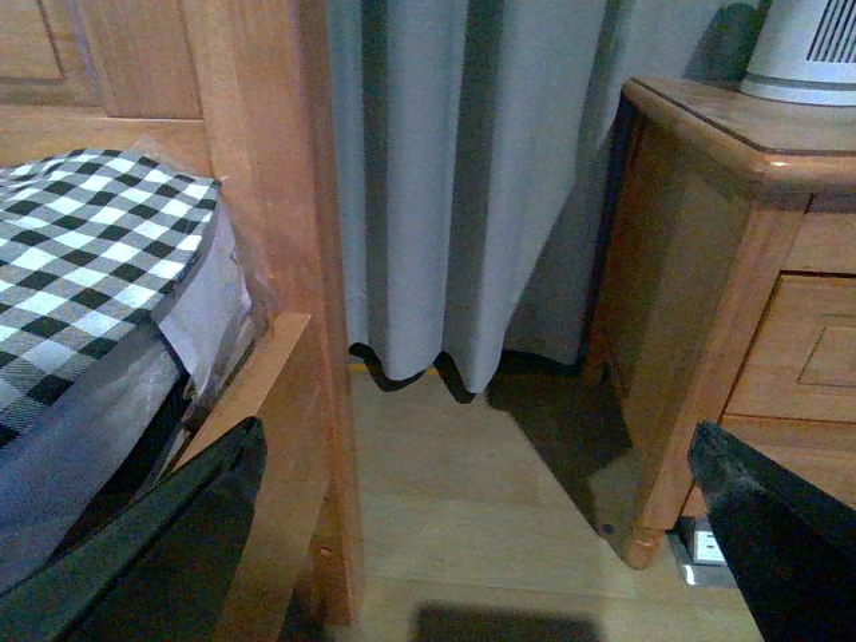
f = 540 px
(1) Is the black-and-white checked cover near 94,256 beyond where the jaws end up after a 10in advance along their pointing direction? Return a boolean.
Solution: False
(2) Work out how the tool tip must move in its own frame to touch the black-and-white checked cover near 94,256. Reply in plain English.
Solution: Measured from the fingertips in gripper coordinates, the black-and-white checked cover near 94,256 lies 0.163m to the left, 0.024m down and 0.152m forward.
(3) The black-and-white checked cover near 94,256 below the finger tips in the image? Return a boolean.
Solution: False.
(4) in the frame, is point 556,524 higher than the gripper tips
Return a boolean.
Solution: False.
